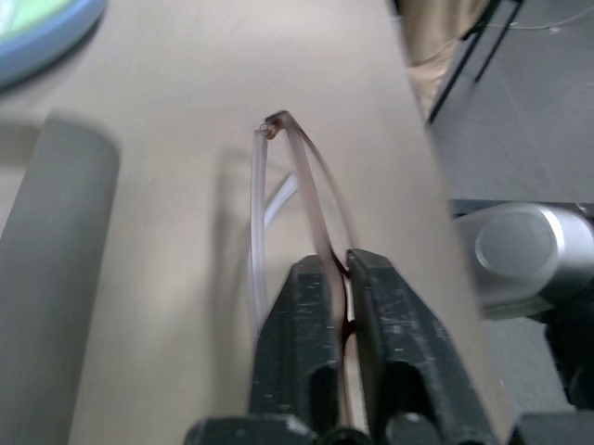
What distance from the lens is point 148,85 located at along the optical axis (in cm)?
17.7

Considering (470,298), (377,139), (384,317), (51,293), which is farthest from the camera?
(377,139)

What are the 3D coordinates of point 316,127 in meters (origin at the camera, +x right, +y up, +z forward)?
(0.009, 0.046, 0.174)

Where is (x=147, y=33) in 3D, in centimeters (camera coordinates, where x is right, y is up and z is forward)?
(-8.1, 10.3, 19.5)

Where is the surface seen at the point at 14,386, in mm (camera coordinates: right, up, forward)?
(-79, -45, 101)

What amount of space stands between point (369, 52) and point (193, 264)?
0.514 ft

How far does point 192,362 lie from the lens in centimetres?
12.0

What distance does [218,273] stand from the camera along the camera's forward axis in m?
0.135

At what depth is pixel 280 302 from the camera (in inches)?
2.95

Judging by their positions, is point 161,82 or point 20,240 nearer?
point 20,240

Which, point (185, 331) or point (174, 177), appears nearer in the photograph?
point (185, 331)

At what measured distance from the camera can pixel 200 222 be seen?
0.144 m

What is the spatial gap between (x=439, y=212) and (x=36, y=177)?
0.158m

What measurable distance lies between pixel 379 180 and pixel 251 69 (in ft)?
0.296

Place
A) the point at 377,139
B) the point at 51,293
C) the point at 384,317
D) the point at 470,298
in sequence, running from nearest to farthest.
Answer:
the point at 384,317 → the point at 51,293 → the point at 470,298 → the point at 377,139

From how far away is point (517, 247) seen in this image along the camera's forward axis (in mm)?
289

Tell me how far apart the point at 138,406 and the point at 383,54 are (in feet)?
0.679

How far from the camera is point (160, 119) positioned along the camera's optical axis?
16.8cm

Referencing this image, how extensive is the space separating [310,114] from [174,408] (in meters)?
0.137

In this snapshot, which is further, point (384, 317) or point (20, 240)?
point (20, 240)

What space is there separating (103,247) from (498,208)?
303 millimetres

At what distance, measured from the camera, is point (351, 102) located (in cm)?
18.7

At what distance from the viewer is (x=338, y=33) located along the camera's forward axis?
21.3cm
